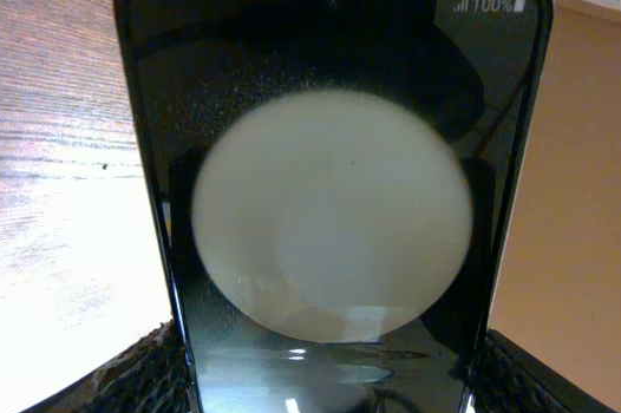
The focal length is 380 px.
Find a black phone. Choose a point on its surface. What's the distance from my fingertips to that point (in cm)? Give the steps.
Where the fingertips would meet: at (333, 348), depth ≈ 9.5 cm
Black phone: at (439, 58), depth ≈ 6.9 cm
Forward = object depth − fingertip depth = 6.9 − 9.5 = -2.6 cm
Right of the fingertips ≈ 1.9 cm
Down from the fingertips ≈ -6.2 cm
Distance = √(forward² + right² + down²) = √((-2.6)² + 1.9² + (-6.2)²) = 7.0 cm
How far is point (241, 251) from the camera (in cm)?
8.3
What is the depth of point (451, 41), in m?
0.068
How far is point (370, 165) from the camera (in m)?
0.075
